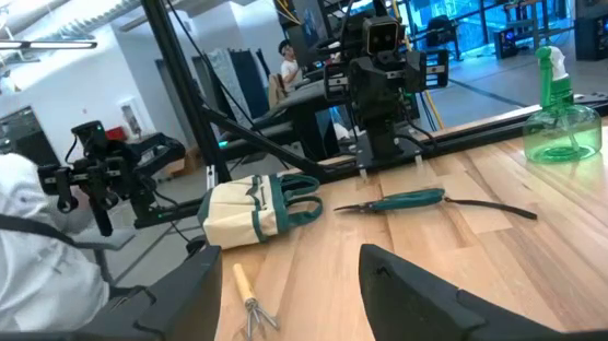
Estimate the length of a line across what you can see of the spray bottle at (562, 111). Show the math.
Physical size ≈ 14.6 cm
Edges: (562, 55), (562, 161)
Apparent size = 161 − 55 = 106 px
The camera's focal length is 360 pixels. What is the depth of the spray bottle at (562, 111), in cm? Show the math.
Depth = focal length × physical size / apparent size = 360 × 14.6 / 106 = 49.6 cm
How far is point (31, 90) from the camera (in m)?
4.796
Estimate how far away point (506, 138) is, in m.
0.647
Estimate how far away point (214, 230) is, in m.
0.578
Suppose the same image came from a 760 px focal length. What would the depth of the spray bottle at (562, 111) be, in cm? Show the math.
Depth = focal length × physical size / apparent size = 760 × 14.6 / 106 = 104.7 cm
